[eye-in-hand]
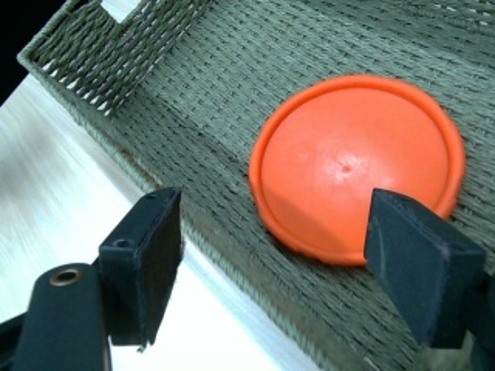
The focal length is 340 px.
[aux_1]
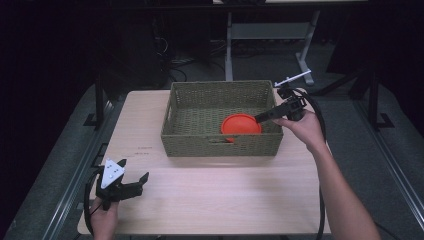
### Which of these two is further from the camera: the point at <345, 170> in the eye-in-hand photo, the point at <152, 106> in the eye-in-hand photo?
The point at <152, 106> in the eye-in-hand photo, it's more distant.

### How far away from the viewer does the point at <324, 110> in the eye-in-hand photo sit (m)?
Maybe 0.272m.

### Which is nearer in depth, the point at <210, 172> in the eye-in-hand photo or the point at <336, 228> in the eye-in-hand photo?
That's the point at <336, 228> in the eye-in-hand photo.

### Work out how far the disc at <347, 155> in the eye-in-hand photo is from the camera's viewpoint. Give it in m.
About 0.254m from the camera.

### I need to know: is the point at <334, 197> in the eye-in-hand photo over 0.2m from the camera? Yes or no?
Yes.

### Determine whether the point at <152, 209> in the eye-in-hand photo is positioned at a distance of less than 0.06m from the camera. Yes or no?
No.

